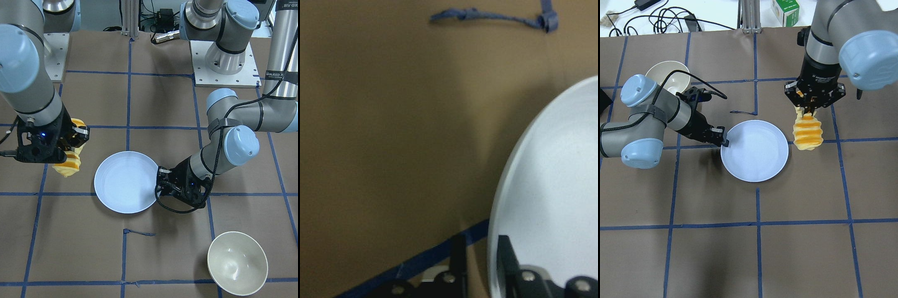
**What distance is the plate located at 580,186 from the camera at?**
Around 7.9 inches

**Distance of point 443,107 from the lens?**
Around 6.2 inches

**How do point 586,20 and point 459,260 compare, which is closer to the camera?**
Point 459,260

